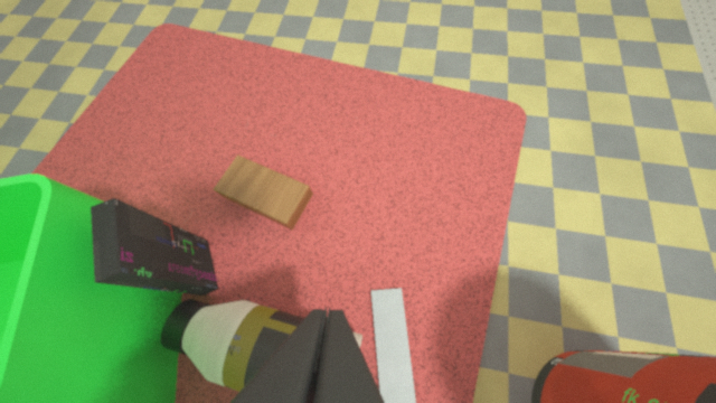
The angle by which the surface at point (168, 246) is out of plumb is 0 degrees.
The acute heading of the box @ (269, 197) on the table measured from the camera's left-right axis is 26 degrees.
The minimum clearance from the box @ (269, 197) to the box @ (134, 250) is 3.5 centimetres.
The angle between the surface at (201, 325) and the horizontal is 30 degrees.
